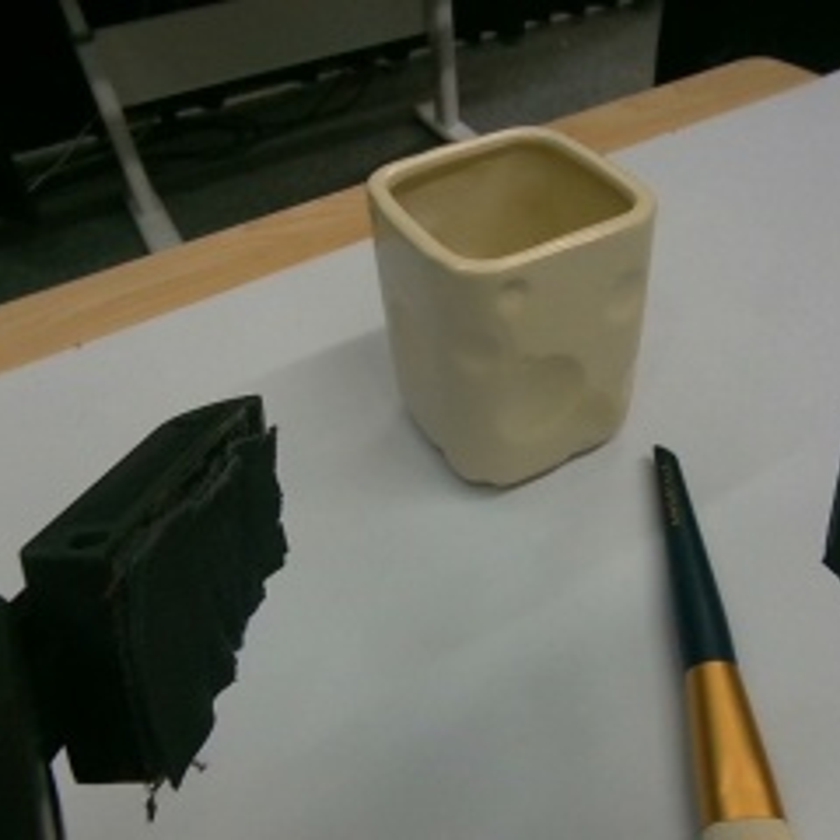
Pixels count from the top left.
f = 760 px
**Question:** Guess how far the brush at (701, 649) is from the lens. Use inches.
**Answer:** 9.2 in

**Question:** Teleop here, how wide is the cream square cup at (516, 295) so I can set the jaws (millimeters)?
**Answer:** 94 mm

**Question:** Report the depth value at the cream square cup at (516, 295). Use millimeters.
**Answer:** 232 mm

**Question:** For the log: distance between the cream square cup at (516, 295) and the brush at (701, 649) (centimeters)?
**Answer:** 12.3 cm

